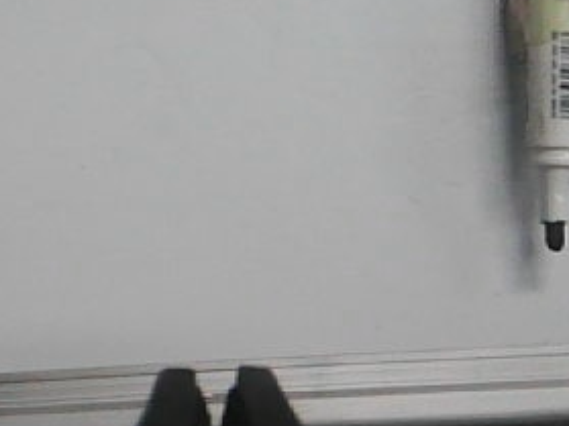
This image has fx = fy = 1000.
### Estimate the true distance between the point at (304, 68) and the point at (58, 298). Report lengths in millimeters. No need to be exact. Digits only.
97

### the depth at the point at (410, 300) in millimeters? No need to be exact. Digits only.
281

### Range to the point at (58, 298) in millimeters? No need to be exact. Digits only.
275

